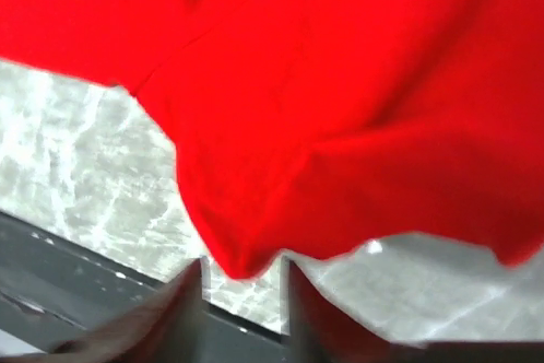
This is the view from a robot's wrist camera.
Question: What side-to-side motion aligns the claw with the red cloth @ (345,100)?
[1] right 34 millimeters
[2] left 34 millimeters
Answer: [1]

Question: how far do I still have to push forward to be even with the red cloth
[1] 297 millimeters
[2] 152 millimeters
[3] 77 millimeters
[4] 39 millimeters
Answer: [4]

